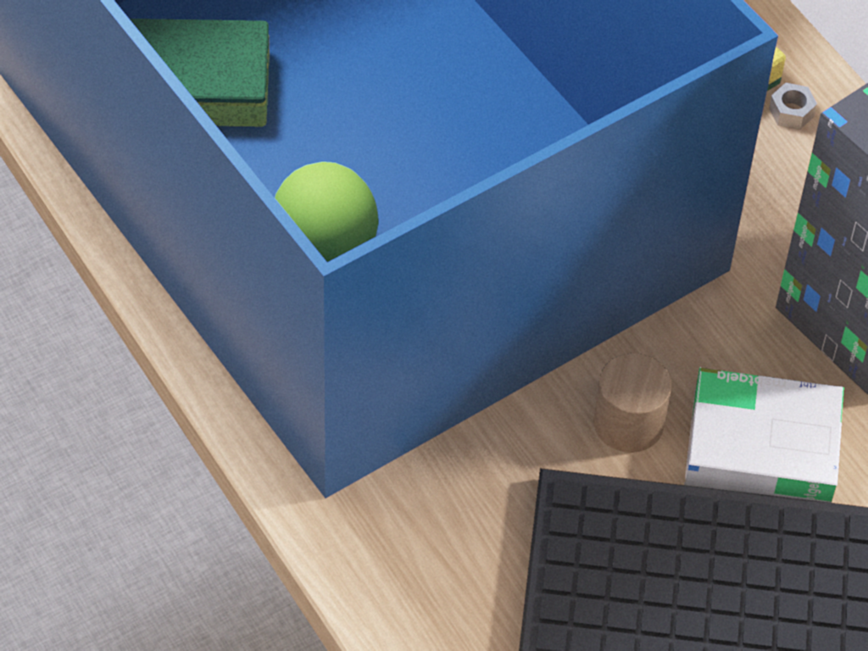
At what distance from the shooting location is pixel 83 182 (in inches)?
65.61

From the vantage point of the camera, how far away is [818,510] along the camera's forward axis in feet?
5.002

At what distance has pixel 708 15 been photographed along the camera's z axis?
1506 mm

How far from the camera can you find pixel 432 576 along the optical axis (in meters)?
1.512

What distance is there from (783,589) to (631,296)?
0.206 meters

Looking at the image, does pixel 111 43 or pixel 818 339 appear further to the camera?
pixel 818 339

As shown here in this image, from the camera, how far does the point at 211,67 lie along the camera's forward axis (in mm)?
1682

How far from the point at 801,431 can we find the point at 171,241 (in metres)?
0.386

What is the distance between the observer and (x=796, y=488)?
1.533m

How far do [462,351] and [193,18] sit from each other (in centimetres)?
36.6

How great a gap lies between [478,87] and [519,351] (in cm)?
23.9

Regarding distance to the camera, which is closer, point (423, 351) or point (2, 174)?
point (423, 351)

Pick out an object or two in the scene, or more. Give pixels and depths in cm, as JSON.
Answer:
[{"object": "box", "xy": [765, 436], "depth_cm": 154.1}]

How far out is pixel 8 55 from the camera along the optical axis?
1.678 meters

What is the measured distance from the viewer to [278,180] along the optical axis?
1.669m

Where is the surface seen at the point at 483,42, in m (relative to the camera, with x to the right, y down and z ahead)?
(0.033, -0.186, 1.740)

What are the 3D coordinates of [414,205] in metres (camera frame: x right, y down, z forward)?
(-0.013, -0.075, 1.661)

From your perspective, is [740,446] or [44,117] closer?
[740,446]
